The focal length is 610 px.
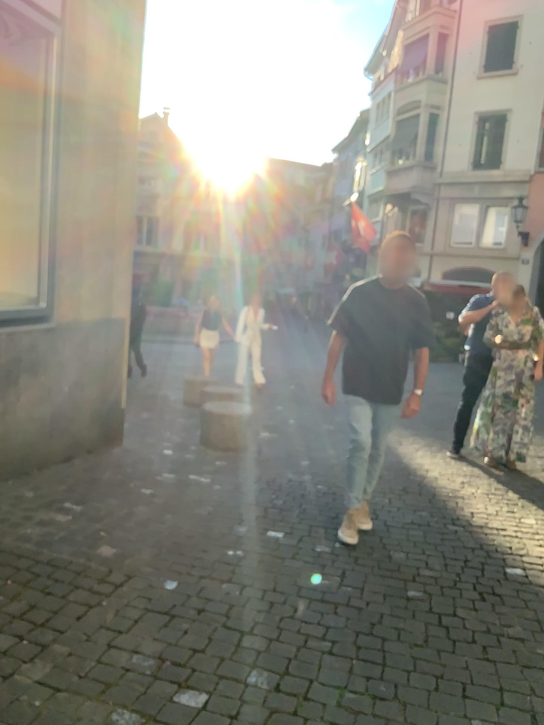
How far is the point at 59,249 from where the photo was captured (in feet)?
14.4

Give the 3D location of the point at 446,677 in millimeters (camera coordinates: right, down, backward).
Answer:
(655, 1190, -2330)

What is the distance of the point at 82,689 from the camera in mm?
2046

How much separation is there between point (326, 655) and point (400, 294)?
215 cm

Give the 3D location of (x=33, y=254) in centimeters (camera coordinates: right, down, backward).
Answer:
(-171, -77, -439)

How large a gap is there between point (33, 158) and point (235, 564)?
3163 mm

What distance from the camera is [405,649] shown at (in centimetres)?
250

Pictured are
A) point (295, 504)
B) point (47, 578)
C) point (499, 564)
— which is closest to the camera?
point (47, 578)

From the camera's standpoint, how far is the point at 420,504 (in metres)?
4.41

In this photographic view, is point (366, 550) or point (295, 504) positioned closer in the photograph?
point (366, 550)

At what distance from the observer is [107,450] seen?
4918 millimetres

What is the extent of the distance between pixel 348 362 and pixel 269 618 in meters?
1.66

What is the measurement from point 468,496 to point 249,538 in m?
2.04

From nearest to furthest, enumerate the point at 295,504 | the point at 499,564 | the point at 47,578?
the point at 47,578, the point at 499,564, the point at 295,504

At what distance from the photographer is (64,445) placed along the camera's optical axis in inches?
181

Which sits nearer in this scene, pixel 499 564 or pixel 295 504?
pixel 499 564

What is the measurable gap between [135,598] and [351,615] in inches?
37.4

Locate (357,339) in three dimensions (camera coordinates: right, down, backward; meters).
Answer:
(0.52, -0.14, -3.75)

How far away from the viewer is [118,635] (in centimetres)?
238

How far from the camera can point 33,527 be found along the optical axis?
3.26 m

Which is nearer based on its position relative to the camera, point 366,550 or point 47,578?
point 47,578

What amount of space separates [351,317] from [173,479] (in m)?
1.79

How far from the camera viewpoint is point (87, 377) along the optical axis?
193 inches
